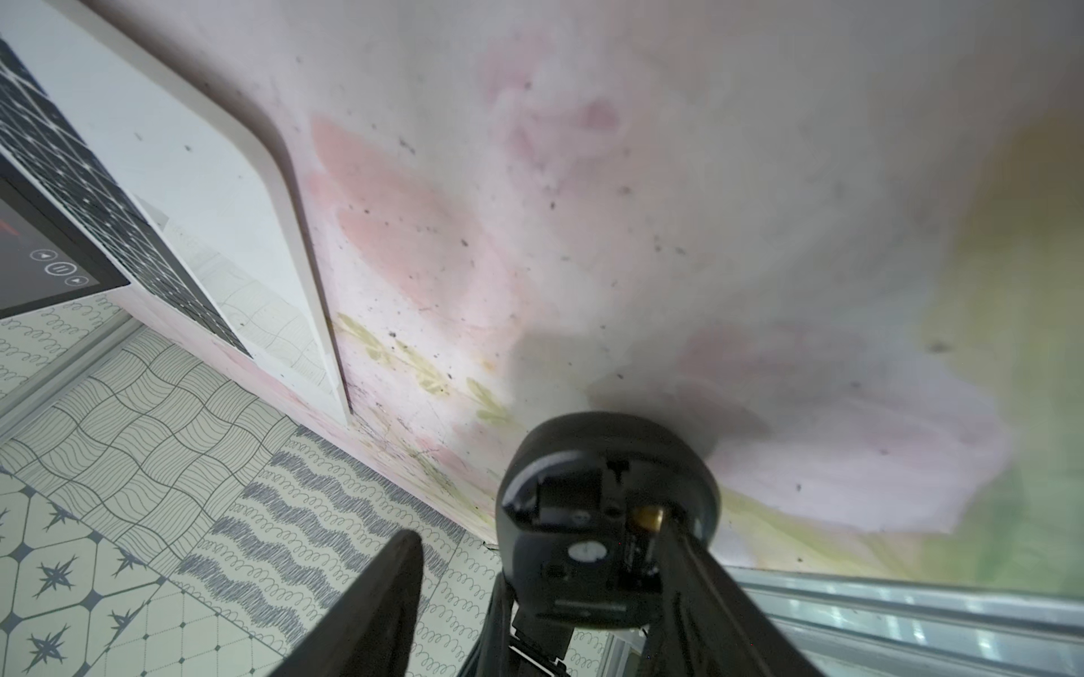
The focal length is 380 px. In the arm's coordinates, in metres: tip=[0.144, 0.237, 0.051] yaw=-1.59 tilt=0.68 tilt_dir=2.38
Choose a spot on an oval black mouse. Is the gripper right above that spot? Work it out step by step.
Oval black mouse: at (610, 469)
Spot straight below the gripper: (551, 520)
Gap right in the picture: about 0.009 m
Gap up in the picture: about 0.012 m
Picture right, in the arm's axes = (cos(yaw), sin(yaw)) = (cos(-1.59), sin(-1.59)) = (-0.019, -1.000)
Picture up, in the arm's axes = (-sin(yaw), cos(yaw)) = (1.000, -0.019)
Move = gap right * picture right + gap up * picture up = 0.009 * (-0.019, -1.000) + 0.012 * (1.000, -0.019) = (0.012, -0.009) m
New position = tip + move = (0.144, 0.237) + (0.012, -0.009) = (0.156, 0.228) m
Distance to move = sqrt(0.012^2 + (-0.009)^2) = 0.015 m
Lined up (within 0.02 m)? 0.015 < 0.02, so yes
